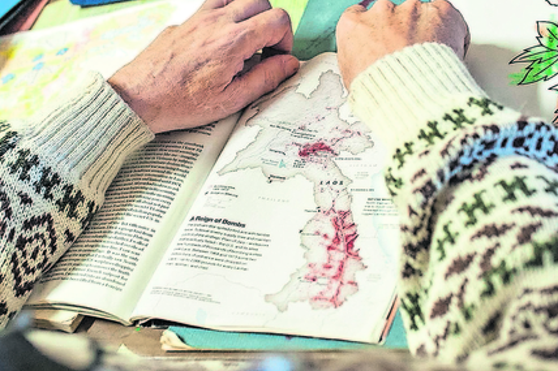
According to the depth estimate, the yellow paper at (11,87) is 69.0 cm from the camera.
